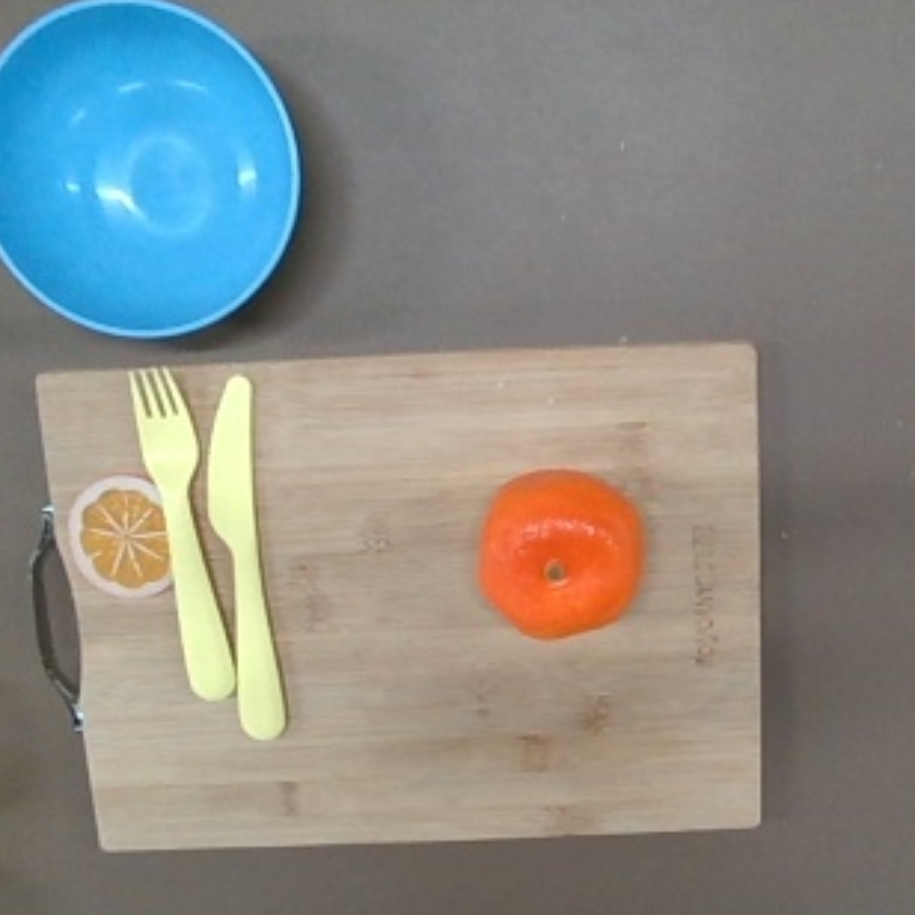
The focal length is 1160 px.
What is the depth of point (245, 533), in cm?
53.4
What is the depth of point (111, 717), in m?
0.556
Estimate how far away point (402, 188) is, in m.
0.521
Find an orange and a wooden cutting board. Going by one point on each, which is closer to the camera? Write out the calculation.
Orange: pixel (559, 545), depth ≈ 48.1 cm
Wooden cutting board: pixel (441, 726), depth ≈ 55.8 cm
Comparison: 48.1 < 55.8
Answer: orange
